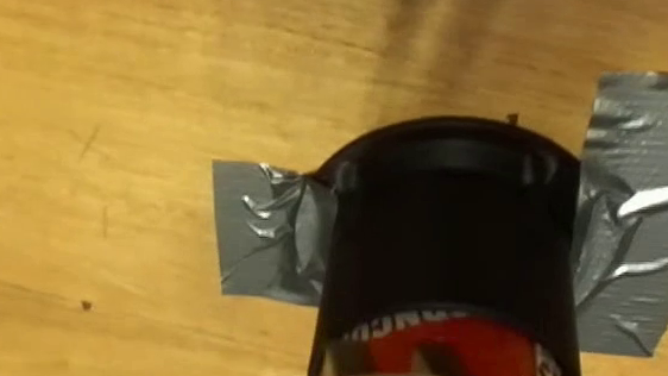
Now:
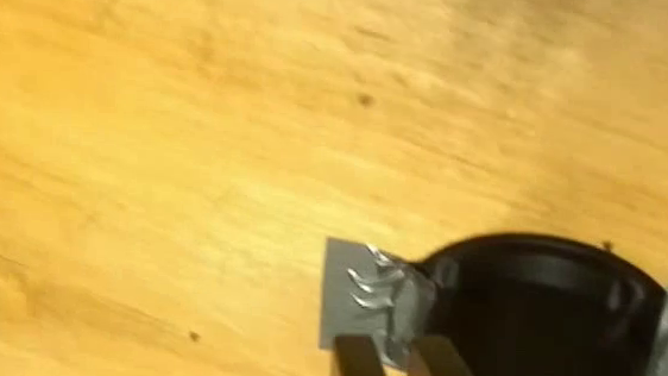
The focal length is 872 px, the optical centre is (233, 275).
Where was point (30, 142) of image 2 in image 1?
out of view
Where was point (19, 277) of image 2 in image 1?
out of view
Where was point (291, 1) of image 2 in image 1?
out of view
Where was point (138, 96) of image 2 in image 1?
out of view
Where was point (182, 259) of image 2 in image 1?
[61, 217]
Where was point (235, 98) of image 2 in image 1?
[88, 8]
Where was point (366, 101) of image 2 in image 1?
out of view
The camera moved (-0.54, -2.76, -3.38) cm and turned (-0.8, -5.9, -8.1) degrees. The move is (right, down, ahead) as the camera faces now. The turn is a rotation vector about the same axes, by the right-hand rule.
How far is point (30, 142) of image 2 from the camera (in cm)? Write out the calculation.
In image 1: out of view, so can't triangulate
Depth by eye: about 35.6 cm
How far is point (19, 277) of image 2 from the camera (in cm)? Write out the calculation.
In image 1: out of view, so can't triangulate
Depth by eye: about 43.2 cm
